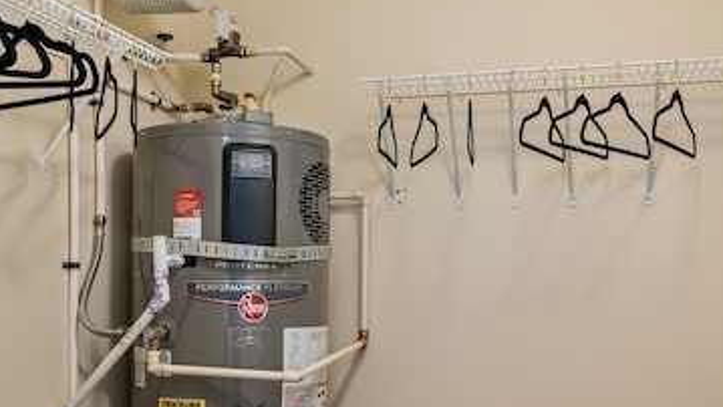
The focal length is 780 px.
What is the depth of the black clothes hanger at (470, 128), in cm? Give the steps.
Opposite edges: (470, 99), (470, 166)
Physical span ≈ 21.9 cm
Span in the image = 166 - 99 = 67 px
Depth = focal length · physical span / span in the image = 780 · 21.9 / 67 = 255.0 cm
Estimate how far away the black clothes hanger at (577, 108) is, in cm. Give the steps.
Opposite edges: (582, 93), (582, 155)
Physical span ≈ 19.1 cm
Span in the image = 155 - 93 = 62 px
Depth = focal length · physical span / span in the image = 780 · 19.1 / 62 = 240.3 cm
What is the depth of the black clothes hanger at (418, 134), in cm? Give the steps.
Opposite edges: (427, 103), (410, 168)
Physical span ≈ 22.1 cm
Span in the image = √((427 - 410)² + (168 - 103)²) = 67 px
Depth = focal length · physical span / span in the image = 780 · 22.1 / 67 = 257.3 cm
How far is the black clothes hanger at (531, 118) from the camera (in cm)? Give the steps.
Opposite edges: (543, 97), (560, 163)
Physical span ≈ 21.6 cm
Span in the image = √((560 - 543)² + (163 - 97)²) = 68 px
Depth = focal length · physical span / span in the image = 780 · 21.6 / 68 = 247.8 cm
